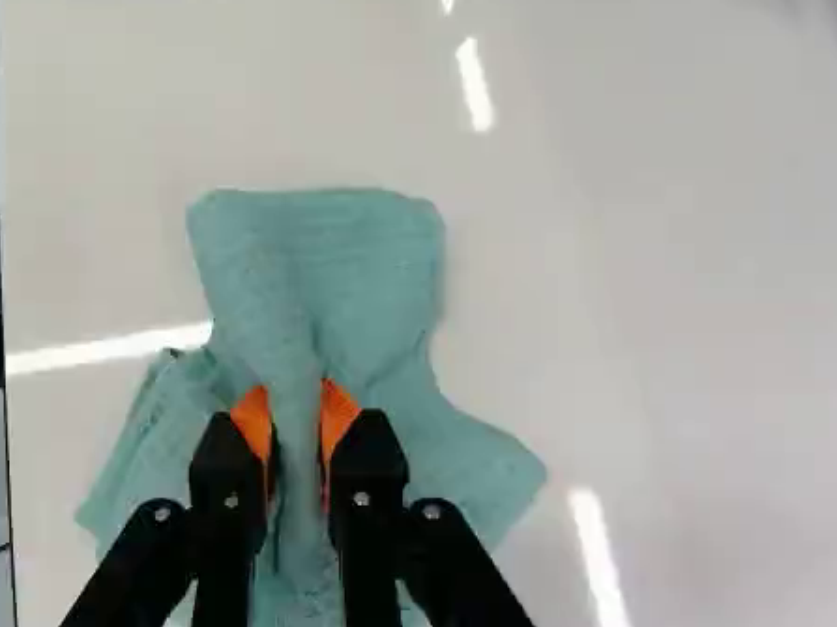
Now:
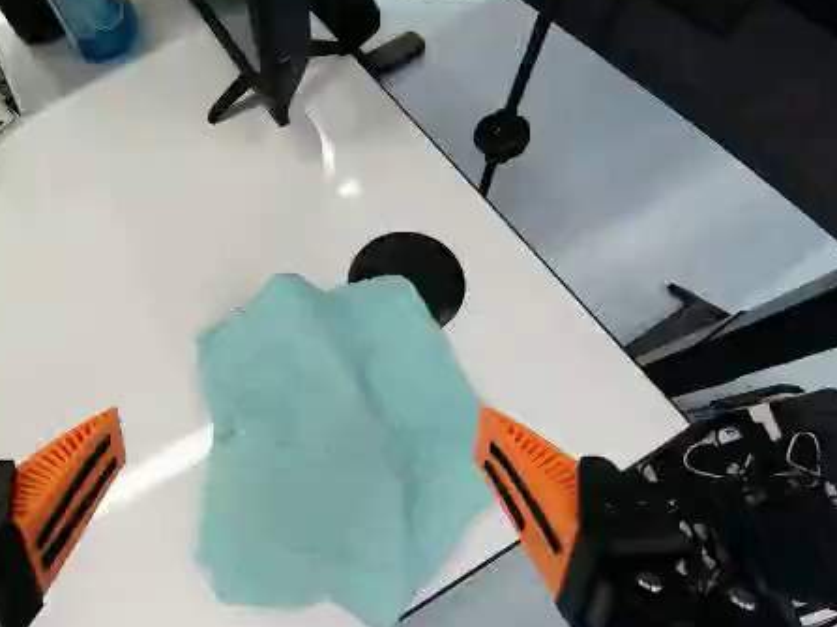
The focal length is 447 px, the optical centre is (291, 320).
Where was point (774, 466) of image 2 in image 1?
out of view
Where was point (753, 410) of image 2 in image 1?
out of view
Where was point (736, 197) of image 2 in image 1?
out of view
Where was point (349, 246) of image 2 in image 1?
out of view
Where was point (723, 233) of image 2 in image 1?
out of view
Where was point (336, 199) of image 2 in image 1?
out of view
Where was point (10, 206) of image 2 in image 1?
out of view
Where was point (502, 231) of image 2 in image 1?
out of view
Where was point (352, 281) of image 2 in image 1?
out of view
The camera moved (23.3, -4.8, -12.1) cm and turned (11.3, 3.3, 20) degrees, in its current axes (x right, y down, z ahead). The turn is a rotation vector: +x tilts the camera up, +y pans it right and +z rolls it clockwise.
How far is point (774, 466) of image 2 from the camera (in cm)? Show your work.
Match in image 1: out of view, so can't triangulate
Estimated depth ≈ 74.9 cm
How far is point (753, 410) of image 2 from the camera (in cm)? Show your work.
Match in image 1: out of view, so can't triangulate
Estimated depth ≈ 78.6 cm
